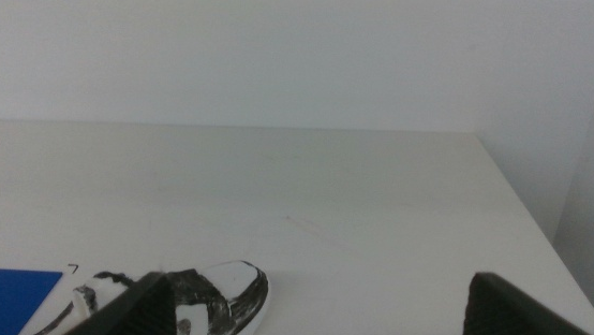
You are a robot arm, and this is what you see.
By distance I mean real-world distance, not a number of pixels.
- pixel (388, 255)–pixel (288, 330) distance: 0.115m
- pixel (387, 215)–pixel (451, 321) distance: 0.136m
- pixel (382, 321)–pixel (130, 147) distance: 0.373m
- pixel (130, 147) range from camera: 0.574m
